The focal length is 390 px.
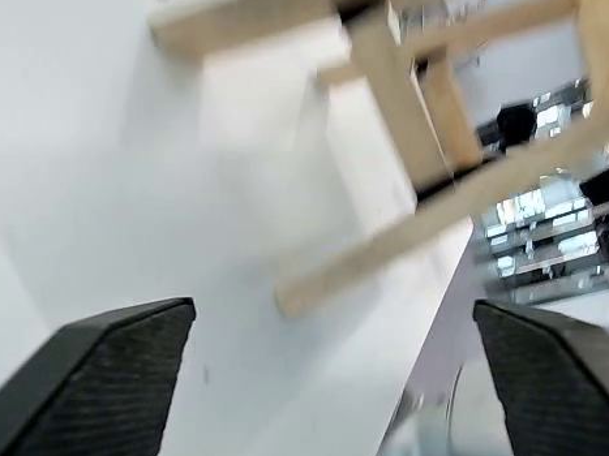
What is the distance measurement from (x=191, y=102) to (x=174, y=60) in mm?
24

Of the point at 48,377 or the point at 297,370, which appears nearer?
the point at 48,377

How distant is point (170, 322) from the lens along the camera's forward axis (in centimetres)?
8.8

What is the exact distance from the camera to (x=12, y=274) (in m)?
0.13

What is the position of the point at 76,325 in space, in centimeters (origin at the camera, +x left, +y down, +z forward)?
(4.0, 1.7, 7.0)

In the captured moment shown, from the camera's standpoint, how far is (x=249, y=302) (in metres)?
0.21

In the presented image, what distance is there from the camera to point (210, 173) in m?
0.23

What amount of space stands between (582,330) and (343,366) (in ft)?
0.71

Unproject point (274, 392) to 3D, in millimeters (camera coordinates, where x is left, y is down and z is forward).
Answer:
(16, 87, 200)

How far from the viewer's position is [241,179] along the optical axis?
254mm

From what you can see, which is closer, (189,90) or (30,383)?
(30,383)

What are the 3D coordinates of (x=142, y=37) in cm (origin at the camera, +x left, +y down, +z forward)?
(8.4, -9.8, 22.9)

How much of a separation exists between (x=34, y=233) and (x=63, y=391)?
0.348ft

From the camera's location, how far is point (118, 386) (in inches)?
2.63

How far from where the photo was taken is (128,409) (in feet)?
0.23

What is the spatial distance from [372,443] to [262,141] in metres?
0.23

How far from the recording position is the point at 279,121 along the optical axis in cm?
32.3

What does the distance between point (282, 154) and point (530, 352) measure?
0.26 meters

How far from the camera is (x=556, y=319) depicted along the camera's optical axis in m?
0.07
